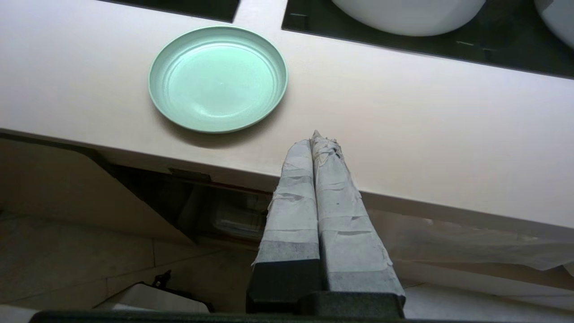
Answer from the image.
* **the surface at (x=443, y=259) to the surface at (x=498, y=39) dist:** 0.628 m.
* **the surface at (x=466, y=54) to the surface at (x=161, y=244) dist:** 1.269 m.
* **the surface at (x=380, y=34) to the surface at (x=465, y=76) dist:** 0.160 m.
* **the surface at (x=465, y=76) range from camera:** 0.484 m.
